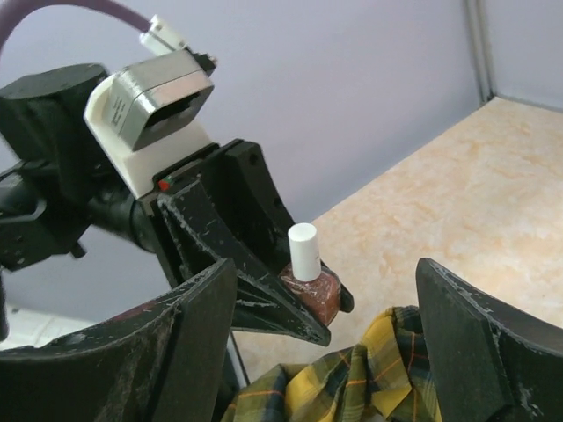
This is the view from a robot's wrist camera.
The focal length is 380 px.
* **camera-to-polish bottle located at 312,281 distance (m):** 0.220
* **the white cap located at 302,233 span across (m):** 0.015
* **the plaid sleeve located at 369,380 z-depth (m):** 0.394
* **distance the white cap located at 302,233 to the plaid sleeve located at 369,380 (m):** 0.255
